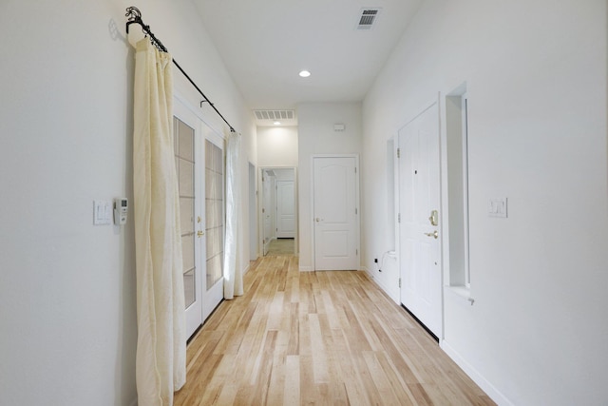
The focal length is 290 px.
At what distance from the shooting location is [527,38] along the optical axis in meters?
1.41

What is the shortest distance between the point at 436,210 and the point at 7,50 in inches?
101

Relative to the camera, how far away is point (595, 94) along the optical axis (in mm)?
1103

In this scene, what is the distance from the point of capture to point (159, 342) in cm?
158

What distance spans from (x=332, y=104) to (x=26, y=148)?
15.2 feet

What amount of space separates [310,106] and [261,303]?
3367mm

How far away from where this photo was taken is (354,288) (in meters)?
4.02

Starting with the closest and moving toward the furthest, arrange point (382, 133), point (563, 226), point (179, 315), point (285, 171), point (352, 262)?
point (563, 226), point (179, 315), point (382, 133), point (352, 262), point (285, 171)

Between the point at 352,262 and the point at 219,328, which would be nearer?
the point at 219,328

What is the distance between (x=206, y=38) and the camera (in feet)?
9.71

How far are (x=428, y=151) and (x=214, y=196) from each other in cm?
229

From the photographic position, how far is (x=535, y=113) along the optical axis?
1371mm

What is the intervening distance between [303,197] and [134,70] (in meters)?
3.61

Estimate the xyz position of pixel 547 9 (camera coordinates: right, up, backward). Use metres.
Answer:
(1.09, 0.87, -1.30)

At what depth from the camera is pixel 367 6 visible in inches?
104

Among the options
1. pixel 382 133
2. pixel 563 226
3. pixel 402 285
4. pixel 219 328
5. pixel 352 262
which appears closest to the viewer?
pixel 563 226

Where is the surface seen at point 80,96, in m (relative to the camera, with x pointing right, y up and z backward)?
(-0.94, 0.45, -1.22)

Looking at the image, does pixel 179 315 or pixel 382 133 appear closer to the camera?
pixel 179 315

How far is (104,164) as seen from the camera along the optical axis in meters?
1.36

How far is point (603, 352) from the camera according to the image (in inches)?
43.0

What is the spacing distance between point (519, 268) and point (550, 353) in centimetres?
39

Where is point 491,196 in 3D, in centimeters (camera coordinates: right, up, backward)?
(110, 4, -170)
